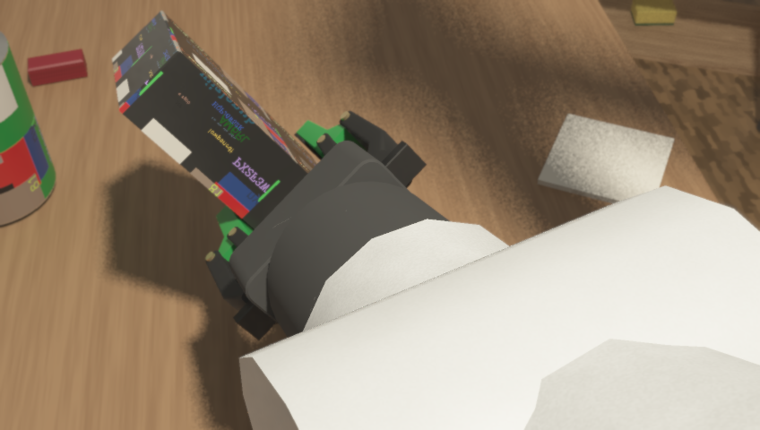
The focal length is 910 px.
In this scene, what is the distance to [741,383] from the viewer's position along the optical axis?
16.0 cm

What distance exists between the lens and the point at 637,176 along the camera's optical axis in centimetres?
58.7

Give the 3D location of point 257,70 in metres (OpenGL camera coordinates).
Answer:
(-0.092, 0.109, -0.686)

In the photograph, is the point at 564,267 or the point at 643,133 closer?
the point at 564,267

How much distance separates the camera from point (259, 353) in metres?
0.203

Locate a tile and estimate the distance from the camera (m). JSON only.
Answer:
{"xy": [605, 160], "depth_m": 0.599}

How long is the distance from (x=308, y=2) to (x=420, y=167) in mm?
418

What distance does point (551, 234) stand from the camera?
0.737 feet

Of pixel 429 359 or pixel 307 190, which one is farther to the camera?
pixel 307 190

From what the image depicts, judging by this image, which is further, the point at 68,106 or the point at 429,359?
the point at 68,106

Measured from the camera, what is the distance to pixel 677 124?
71.96 inches

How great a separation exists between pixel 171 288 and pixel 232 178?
14.6 centimetres

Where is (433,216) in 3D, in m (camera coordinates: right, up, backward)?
(0.018, 0.000, -0.301)

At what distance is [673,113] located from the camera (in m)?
1.854

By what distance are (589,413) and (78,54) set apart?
59.6cm

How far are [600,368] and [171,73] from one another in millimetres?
261

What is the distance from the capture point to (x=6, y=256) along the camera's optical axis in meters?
0.555

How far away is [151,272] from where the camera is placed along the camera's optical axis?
543mm
